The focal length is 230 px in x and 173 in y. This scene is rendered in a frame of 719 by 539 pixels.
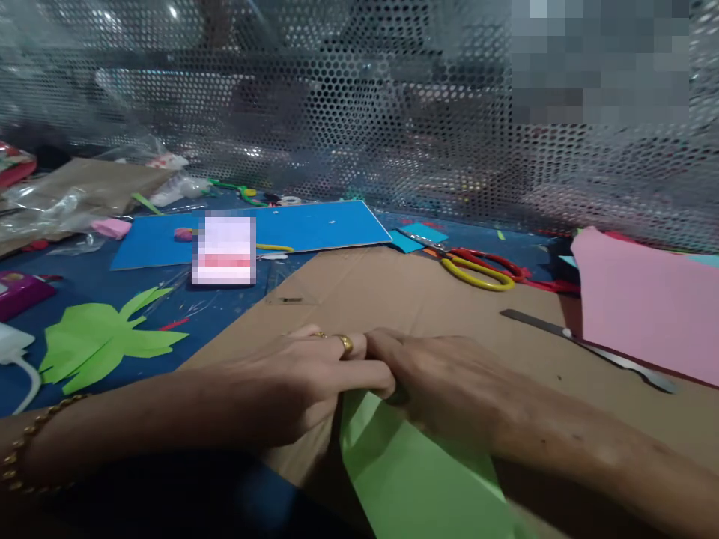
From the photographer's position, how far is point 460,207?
1.643 ft

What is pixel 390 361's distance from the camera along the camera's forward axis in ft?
0.560

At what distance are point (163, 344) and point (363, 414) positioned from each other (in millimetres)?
197

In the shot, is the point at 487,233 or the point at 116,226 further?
the point at 487,233

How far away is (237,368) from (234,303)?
14.1cm

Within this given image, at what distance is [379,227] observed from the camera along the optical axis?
1.319ft

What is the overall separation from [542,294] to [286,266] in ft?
1.132

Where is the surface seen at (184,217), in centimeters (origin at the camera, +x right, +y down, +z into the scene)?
(-30.2, -12.2, 35.9)

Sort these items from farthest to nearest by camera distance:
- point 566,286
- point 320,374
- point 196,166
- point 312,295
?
1. point 196,166
2. point 566,286
3. point 312,295
4. point 320,374

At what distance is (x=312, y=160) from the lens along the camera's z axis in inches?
20.36

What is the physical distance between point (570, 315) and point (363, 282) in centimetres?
25.1

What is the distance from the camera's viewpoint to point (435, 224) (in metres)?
0.494

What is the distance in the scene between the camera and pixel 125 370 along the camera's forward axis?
0.172 m

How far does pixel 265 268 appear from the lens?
306mm

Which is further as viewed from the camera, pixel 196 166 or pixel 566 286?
pixel 196 166

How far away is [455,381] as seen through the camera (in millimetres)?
154

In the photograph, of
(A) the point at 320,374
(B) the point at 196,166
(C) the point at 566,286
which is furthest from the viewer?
(B) the point at 196,166

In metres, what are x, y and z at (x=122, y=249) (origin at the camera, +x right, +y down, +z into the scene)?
(-0.339, -0.038, 0.280)

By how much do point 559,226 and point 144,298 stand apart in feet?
2.244

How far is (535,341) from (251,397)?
29.2 centimetres

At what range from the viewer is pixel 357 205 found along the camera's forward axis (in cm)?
44.4

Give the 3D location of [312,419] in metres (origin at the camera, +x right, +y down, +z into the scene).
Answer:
(-0.030, 0.125, 0.142)
